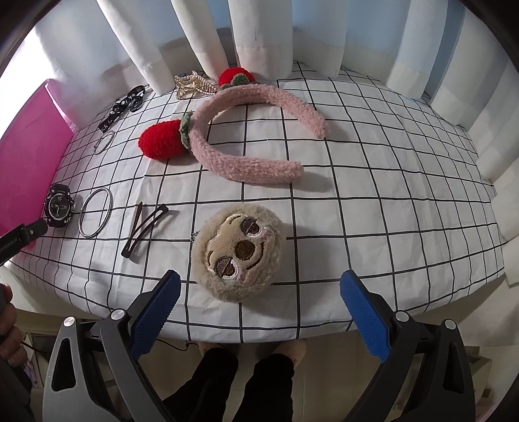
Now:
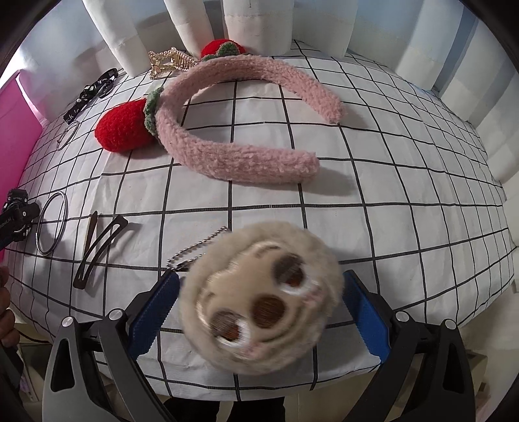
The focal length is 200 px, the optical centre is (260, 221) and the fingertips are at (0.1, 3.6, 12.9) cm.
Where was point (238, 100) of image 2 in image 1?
[249, 121]
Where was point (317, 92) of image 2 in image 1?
[307, 114]
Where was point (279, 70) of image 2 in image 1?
[280, 97]
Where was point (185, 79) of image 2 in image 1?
[208, 105]
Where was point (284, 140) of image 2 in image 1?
[281, 153]
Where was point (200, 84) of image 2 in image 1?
[219, 108]
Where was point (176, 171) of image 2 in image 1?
[204, 175]
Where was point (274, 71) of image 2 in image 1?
[276, 97]
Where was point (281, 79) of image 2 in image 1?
[281, 103]
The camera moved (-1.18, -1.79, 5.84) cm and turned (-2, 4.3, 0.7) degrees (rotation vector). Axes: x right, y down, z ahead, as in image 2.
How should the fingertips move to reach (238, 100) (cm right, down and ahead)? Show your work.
Match in image 1: (249, 121)
Lens distortion: too large to triangulate
Depth ≈ 16.3 cm
Right of the camera ≈ -2.0 cm
Down from the camera ≈ -11.5 cm
Offset = (right, down, depth) - fingertips = (-2.0, -11.5, 16.3) - (0.1, 3.6, 12.9) = (-2.1, -15.1, 3.4) cm
Between the fingers? no
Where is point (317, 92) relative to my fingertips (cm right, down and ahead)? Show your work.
Match in image 1: (307, 114)
Lens distortion: too large to triangulate
Depth ≈ 14.1 cm
Right of the camera ≈ 5.0 cm
Down from the camera ≈ -11.2 cm
Offset = (right, down, depth) - fingertips = (5.0, -11.2, 14.1) - (0.1, 3.6, 12.9) = (4.9, -14.8, 1.2) cm
Between the fingers? no
